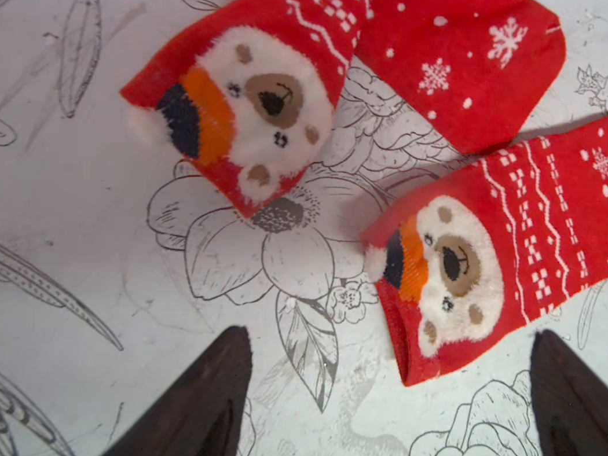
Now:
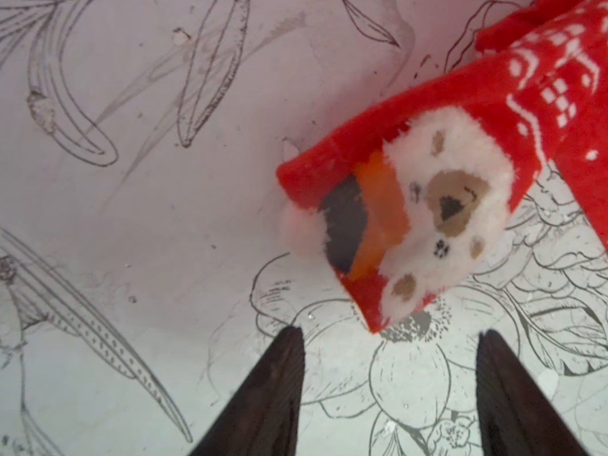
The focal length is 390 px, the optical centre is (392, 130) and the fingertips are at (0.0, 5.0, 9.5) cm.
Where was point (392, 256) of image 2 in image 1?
[237, 147]
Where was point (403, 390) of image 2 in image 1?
[294, 270]
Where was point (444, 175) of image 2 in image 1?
[258, 77]
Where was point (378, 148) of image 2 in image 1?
[194, 61]
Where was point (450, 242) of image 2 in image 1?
[285, 133]
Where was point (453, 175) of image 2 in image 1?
[265, 76]
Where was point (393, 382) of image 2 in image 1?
[284, 265]
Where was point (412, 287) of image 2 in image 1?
[266, 173]
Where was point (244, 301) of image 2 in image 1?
[143, 226]
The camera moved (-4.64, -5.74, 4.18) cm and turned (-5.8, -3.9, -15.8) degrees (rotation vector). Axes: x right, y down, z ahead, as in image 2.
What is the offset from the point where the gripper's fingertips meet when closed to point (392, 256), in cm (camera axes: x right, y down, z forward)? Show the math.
Same point in image 1: (237, 147)
Lens distortion: small
Corrected for the turn = (237, 147) rotated by (5.8, 3.9, 15.8) degrees = (272, 70)
Parallax in y = 70 − 256 = -186 px
Pixels from centre = 70 − 130 = -60 px
Depth = (focal length × move down − pixels from centre × move ahead) / parallax = (390 × (-5.74) − (-60) × 4.18) / (-186) = (-2238.6 − (-250.8)) / (-186) = -1987.8 / (-186) = 10.7 cm
Right of the camera ≈ 0.0 cm
Down from the camera ≈ 3.2 cm
From the fingertips = (right, down, depth) − fingertips = (0.0, 3.2, 10.7) − (0.0, 5.0, 9.5) = (0.0, -1.8, 1.2) cm
Would the fingertips close on that exact spot? no
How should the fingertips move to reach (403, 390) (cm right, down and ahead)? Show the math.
Same point in image 1: (294, 270)
Lens distortion: small
Corrected for the turn = (294, 270) rotated by (5.8, 3.9, 15.8) degrees = (296, 199)
Parallax in y = 199 − 390 = -191 px
Pixels from centre = 199 − 130 = 69 px
Depth = (focal length × move down − pixels from centre × move ahead) / parallax = (390 × (-5.74) − 69 × 4.18) / (-191) = (-2238.6 − 288.42) / (-191) = -2527.02 / (-191) = 13.2 cm
Right of the camera ≈ 0.4 cm
Down from the camera ≈ 8.3 cm
From the fingertips = (right, down, depth) − fingertips = (0.4, 8.3, 13.2) − (0.0, 5.0, 9.5) = (0.4, 3.3, 3.7) cm
Would the fingertips close on that exact spot? no
